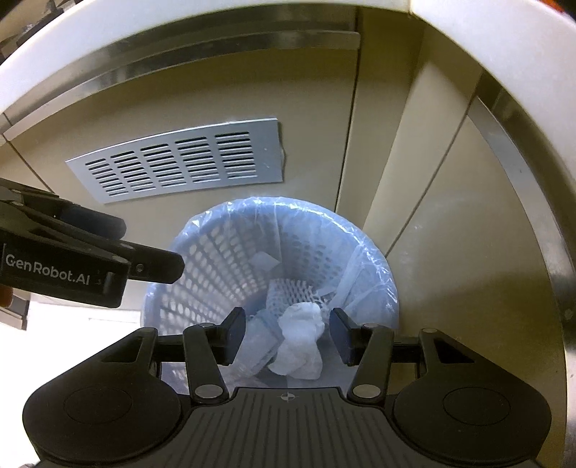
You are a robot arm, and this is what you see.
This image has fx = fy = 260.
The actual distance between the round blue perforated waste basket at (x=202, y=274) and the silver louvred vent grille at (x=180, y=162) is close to 134 mm.
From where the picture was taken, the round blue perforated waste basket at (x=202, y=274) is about 308 mm away.
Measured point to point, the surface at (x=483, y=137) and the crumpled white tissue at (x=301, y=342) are 357 mm apart.
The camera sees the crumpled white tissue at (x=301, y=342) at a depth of 387 mm.
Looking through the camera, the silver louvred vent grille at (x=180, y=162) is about 234 mm away.
